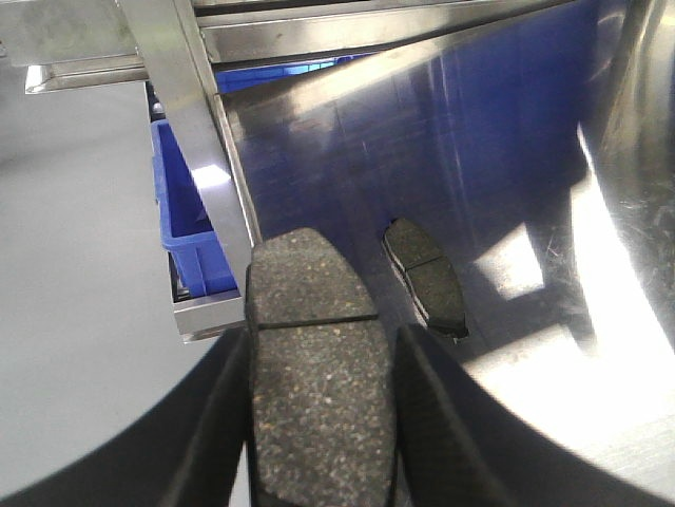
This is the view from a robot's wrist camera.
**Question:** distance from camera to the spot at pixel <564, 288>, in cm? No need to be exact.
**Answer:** 36

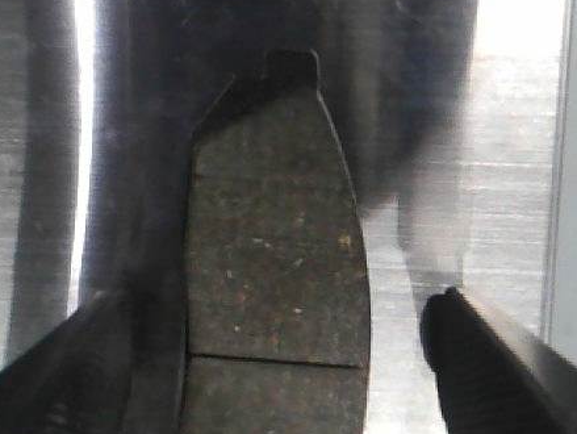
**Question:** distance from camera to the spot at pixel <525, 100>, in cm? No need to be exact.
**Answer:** 12

